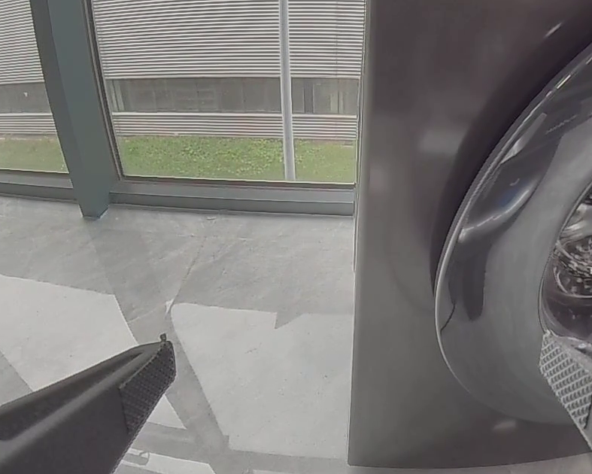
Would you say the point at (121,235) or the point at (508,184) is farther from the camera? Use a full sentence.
Comparing how far the point at (121,235) and the point at (508,184) are from the camera, the farther is the point at (121,235).
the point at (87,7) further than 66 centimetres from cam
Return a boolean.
true
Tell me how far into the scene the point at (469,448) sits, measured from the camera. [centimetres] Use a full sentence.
From where the picture was taken, the point at (469,448) is about 50.5 centimetres away.
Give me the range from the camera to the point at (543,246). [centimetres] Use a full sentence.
The depth of the point at (543,246) is 24.9 centimetres.
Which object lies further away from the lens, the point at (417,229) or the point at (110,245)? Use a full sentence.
Looking at the point at (417,229) and the point at (110,245), the one further back is the point at (110,245).
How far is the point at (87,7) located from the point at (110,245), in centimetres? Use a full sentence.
The point at (87,7) and the point at (110,245) are 66.3 centimetres apart.
